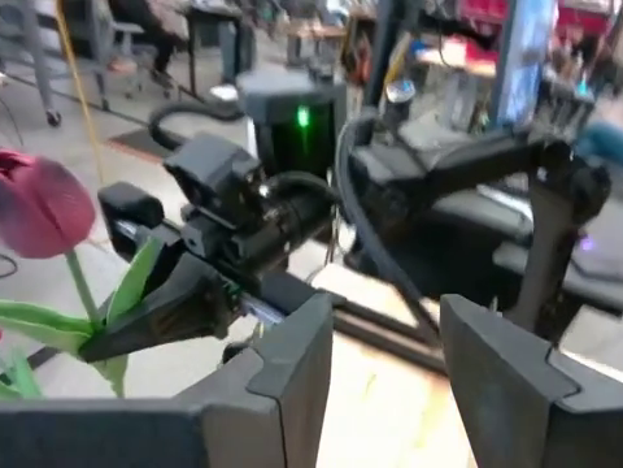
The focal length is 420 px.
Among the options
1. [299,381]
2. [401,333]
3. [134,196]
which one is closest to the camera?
[299,381]

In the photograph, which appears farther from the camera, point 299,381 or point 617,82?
point 617,82

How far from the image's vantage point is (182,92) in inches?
179.48

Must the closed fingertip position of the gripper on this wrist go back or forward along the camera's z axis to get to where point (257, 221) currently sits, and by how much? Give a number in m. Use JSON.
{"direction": "forward", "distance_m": 0.167}

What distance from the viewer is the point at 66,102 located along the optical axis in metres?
4.03

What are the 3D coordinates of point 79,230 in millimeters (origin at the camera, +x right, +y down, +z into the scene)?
(-107, -1, 206)

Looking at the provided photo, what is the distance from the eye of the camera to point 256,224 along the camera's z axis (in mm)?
275

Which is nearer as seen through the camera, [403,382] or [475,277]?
[403,382]

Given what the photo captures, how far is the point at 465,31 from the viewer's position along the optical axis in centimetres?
101.2

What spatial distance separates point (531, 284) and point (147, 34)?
14.942ft

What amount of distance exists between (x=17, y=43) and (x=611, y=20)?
556.1cm

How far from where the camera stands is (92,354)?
0.23 metres

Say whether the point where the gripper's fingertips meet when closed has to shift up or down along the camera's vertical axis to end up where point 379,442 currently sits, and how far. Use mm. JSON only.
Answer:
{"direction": "down", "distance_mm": 268}

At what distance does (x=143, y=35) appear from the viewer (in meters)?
4.17

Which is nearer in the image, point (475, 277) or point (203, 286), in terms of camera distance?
point (203, 286)

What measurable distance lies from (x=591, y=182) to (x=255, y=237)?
34.5cm

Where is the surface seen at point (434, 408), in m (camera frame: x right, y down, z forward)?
(0.188, 0.267, 0.624)

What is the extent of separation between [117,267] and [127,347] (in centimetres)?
210.4

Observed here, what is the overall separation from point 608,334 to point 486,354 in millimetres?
2607

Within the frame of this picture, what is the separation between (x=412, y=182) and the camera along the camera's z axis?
13.75 inches

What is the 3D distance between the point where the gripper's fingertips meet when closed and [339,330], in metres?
0.65

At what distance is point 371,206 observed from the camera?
33.7 cm

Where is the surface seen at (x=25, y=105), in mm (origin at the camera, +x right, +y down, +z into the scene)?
(-2428, -1090, 3806)

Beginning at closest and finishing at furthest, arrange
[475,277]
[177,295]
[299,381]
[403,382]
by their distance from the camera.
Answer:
[299,381], [177,295], [403,382], [475,277]

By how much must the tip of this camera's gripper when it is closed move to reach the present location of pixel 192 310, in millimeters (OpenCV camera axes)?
(-90, 25, 150)

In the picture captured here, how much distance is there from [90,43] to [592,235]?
415.8 centimetres

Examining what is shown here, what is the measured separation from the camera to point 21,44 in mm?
3859
